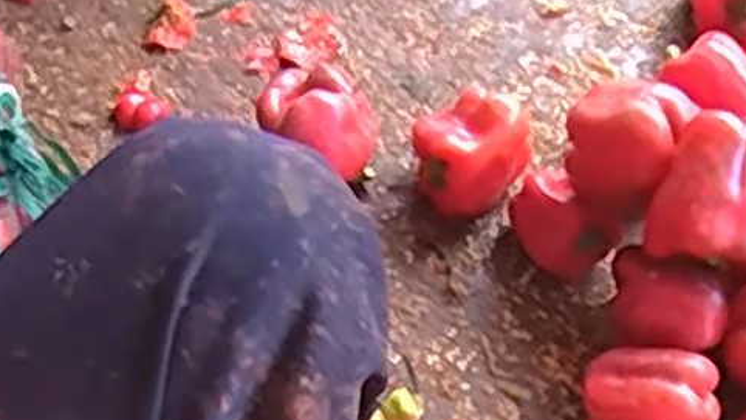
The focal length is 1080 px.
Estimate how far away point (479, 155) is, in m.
0.847
